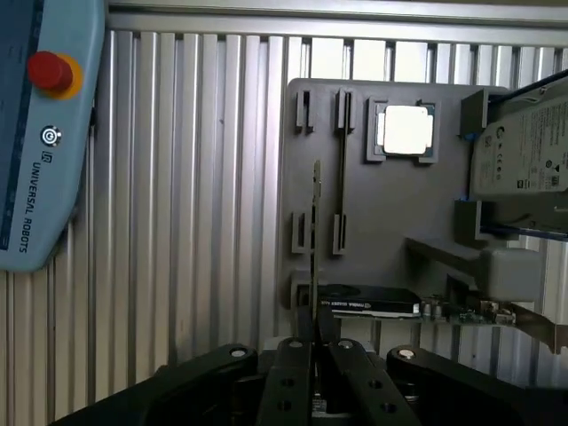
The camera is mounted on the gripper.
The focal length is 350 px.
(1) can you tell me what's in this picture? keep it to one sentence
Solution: a wrist camera view looking down at a ridged work surface with a grey fixture holding computer parts, a universal robots pendant at the upper left and a black gripper at the bottom.
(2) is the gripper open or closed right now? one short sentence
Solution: its fingers look closed around a thin upright piece.
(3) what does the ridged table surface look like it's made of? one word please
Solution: metal
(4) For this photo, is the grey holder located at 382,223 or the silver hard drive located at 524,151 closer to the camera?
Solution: the silver hard drive
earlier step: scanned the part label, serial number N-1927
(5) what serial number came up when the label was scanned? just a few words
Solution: serial number N-1927
